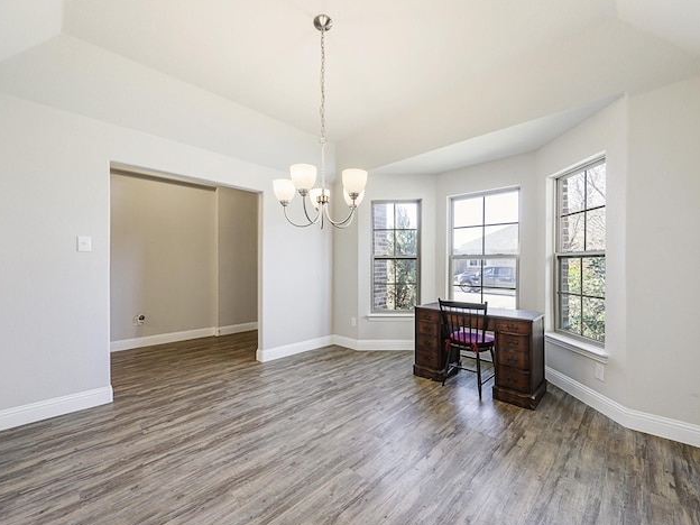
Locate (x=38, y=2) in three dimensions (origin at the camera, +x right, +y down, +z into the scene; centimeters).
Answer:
(-185, -154, 184)

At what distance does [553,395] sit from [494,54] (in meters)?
3.00

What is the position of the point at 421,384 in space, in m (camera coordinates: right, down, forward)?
(0.73, 1.25, 3.20)

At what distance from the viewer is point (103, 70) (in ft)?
7.77

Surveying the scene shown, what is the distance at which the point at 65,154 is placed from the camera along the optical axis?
2.54 m

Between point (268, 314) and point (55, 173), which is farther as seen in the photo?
point (268, 314)

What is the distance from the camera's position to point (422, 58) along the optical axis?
2484 mm

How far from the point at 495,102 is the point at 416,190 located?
1.71 metres

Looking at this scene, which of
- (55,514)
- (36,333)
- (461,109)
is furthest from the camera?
(461,109)

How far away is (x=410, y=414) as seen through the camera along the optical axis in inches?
101

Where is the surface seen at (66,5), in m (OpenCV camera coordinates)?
(-1.74, -1.58, 1.90)

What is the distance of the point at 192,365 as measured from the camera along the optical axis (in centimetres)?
379

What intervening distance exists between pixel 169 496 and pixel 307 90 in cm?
316

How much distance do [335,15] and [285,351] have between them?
11.7 ft

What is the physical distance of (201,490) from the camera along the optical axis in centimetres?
171

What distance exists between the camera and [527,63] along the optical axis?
247cm

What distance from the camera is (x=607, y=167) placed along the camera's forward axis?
258 centimetres

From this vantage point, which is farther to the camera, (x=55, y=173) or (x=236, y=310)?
(x=236, y=310)

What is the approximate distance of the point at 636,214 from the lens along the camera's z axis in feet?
7.69

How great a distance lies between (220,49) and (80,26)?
2.83ft

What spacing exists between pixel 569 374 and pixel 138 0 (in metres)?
4.43

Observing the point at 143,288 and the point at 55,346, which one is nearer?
the point at 55,346

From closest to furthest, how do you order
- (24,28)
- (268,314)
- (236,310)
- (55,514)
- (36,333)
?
(55,514), (24,28), (36,333), (268,314), (236,310)
